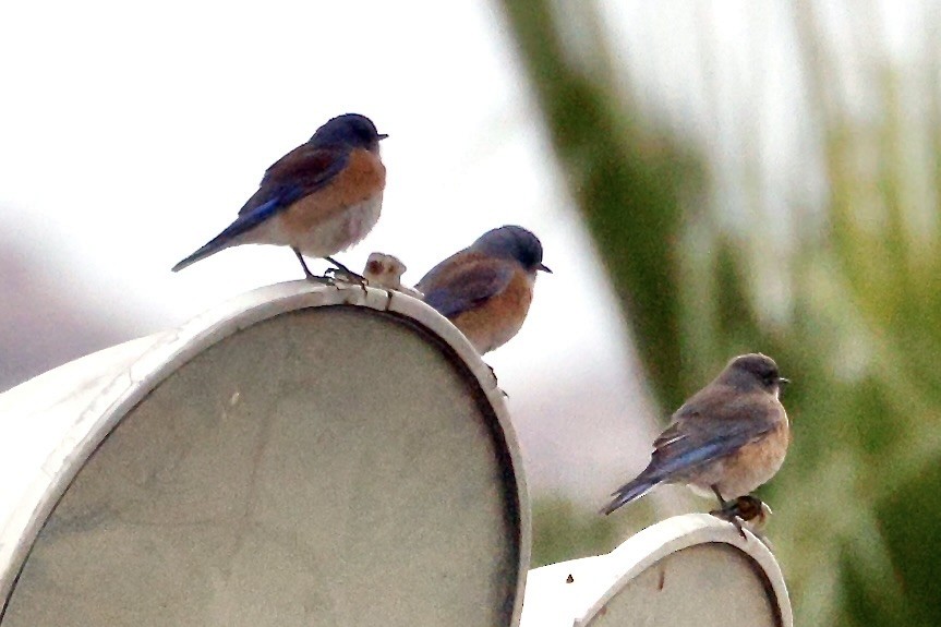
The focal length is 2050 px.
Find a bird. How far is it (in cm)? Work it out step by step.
Position in the image: (314, 196)
Edge pixels: (175, 270), (386, 135)
Size in the image = √((386 - 175)² + (270 - 135)²) = 250 px
Actual size ≈ 15.5 cm
Depth = focal length × actual size / size in the image = 2050 × 15.5 / 250 = 127.1 cm
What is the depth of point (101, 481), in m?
0.85
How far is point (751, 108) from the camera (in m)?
1.56
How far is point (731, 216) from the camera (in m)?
1.59
